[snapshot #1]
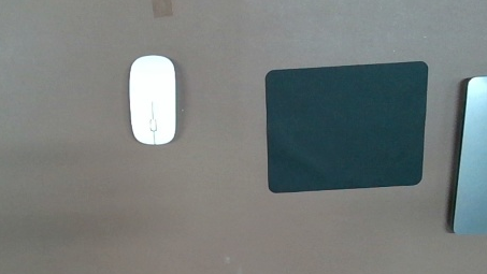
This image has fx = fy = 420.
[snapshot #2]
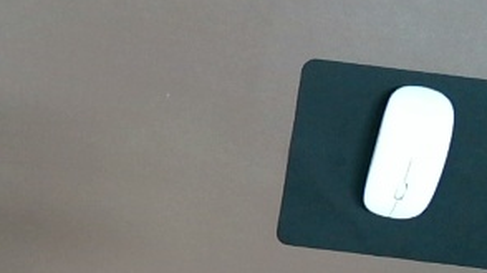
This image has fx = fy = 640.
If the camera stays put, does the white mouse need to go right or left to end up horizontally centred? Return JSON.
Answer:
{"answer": "left"}
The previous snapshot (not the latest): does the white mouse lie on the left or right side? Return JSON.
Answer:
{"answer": "left"}
